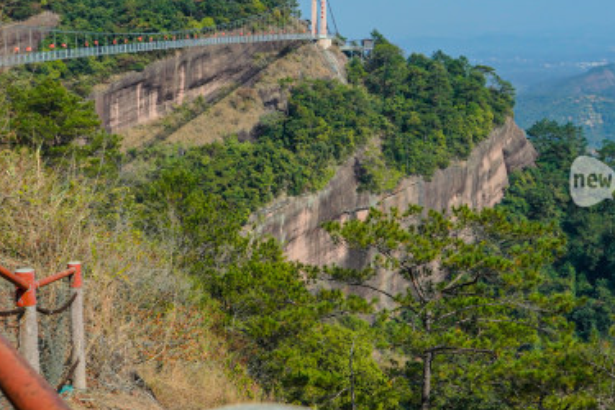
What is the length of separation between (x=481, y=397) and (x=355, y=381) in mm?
2935

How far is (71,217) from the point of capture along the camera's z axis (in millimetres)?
7641

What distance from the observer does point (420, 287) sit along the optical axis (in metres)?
17.3

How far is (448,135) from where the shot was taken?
5533 centimetres

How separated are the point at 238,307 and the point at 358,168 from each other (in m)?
30.7

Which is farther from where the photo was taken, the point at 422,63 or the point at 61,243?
the point at 422,63

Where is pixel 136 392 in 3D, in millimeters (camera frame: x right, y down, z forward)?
(-1361, 1491, 6235)

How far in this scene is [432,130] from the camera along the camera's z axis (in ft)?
178

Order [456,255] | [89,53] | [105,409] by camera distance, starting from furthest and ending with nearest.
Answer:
[89,53] > [456,255] > [105,409]

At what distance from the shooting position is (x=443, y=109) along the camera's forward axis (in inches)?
2230

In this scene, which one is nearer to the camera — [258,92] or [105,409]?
[105,409]

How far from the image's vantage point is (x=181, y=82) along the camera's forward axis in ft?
155

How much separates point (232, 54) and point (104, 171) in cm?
3377

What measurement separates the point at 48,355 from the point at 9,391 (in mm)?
4839

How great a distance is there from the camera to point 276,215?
38.8 meters

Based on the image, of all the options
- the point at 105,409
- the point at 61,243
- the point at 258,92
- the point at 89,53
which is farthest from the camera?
the point at 258,92

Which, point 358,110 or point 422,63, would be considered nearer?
point 358,110

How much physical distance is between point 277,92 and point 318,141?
322 inches

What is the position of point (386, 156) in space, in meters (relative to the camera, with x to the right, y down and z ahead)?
(5.08, -3.17, 50.88)

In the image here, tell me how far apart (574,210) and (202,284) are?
152 feet

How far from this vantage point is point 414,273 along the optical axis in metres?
16.8

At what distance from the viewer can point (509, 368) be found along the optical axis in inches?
593

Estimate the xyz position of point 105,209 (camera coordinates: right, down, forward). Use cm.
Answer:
(-357, 7, 1372)
